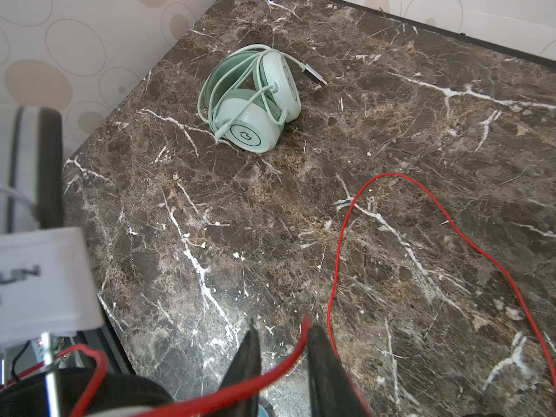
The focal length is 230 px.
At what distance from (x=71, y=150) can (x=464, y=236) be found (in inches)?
33.68

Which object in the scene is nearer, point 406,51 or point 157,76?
point 406,51

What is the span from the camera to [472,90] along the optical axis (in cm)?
33.8

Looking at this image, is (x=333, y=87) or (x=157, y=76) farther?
(x=157, y=76)

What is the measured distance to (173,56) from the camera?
1.908 feet

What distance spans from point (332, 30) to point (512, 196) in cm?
40.6

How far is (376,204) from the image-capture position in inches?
12.90

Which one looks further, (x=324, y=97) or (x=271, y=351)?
(x=324, y=97)

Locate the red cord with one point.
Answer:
(453, 225)

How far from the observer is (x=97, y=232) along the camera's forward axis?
46.7 cm

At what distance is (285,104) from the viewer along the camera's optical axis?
0.347 meters

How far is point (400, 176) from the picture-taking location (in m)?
0.325

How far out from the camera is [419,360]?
261mm

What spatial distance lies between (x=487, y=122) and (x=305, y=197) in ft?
0.889

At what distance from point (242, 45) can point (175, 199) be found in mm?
355

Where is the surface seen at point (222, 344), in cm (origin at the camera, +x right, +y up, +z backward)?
(-7.6, -17.7, -33.1)

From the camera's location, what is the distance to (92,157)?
0.545 meters

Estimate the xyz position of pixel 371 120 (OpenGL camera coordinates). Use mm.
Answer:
(152, 132, -371)
